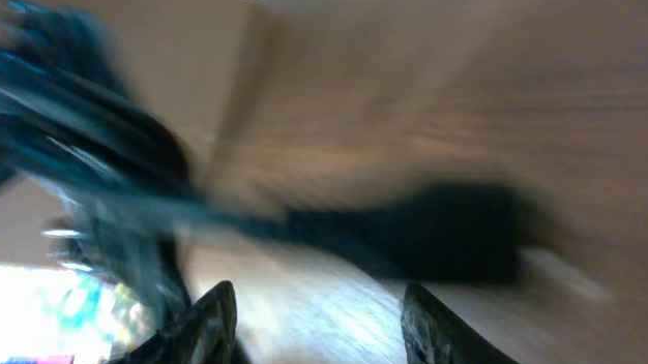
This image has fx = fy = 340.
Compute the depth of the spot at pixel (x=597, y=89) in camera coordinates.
178 millimetres from the camera.
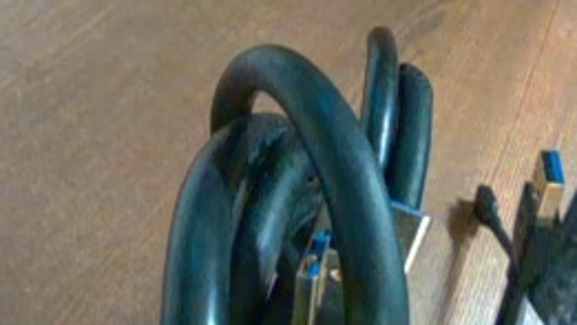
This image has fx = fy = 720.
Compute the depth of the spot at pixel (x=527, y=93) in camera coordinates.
477 millimetres from the camera.
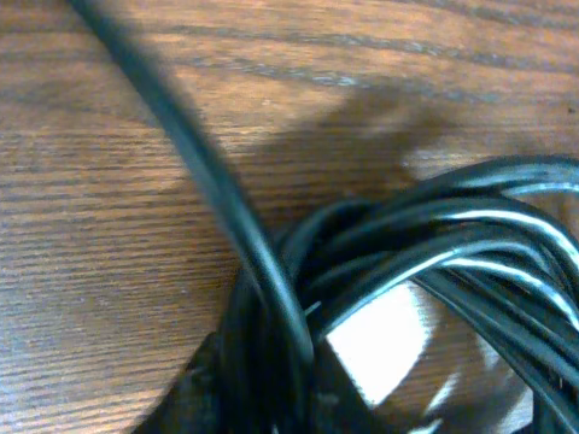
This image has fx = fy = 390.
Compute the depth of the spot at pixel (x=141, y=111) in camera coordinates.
84 millimetres from the camera.
